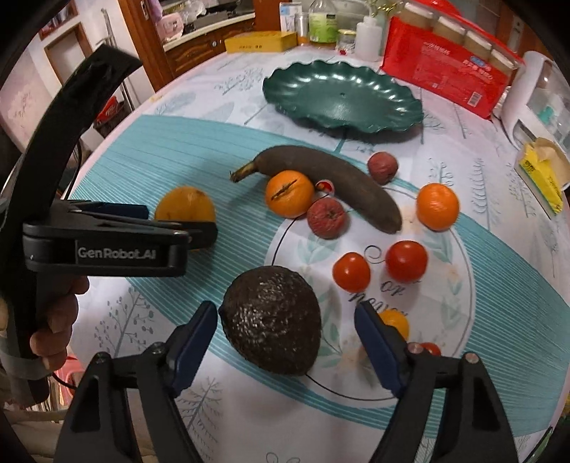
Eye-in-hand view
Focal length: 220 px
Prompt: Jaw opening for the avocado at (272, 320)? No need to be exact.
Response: 6 centimeters

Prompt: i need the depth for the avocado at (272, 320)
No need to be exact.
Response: 11 centimeters

